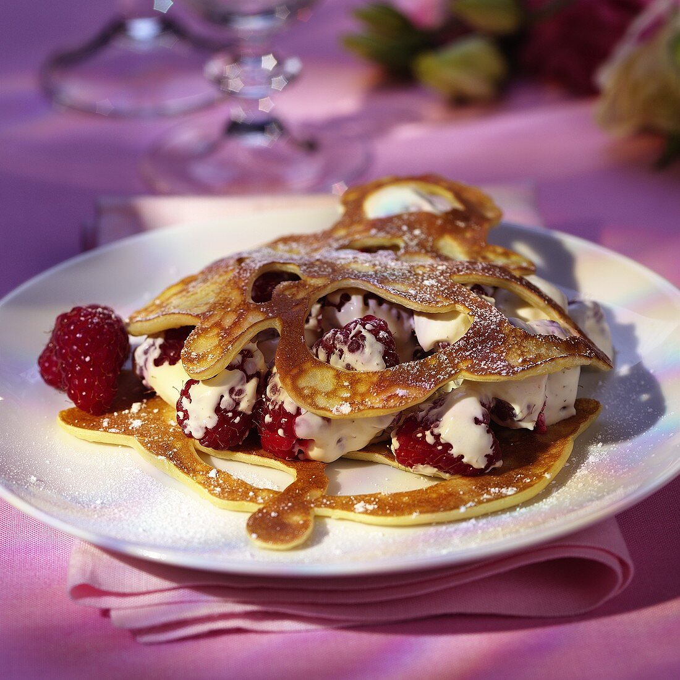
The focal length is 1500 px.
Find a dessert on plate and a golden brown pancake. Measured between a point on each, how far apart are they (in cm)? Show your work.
Dessert on plate: at (348, 367), depth ≈ 44.2 cm
Golden brown pancake: at (337, 392), depth ≈ 43.1 cm
Difference across the image ≈ 0.8 cm
Depth difference = 44.2 − 43.1 = 1.1 cm
Straight-line distance = √(difference across the image² + depth difference²) = √(0.8² + 1.1²) = 1.4 cm
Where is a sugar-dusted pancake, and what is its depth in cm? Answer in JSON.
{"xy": [312, 480], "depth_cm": 43.5}
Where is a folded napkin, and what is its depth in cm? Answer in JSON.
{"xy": [349, 596], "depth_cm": 41.2}
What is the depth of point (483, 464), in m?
0.431
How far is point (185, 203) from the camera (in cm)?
62.1
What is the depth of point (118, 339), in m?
0.477
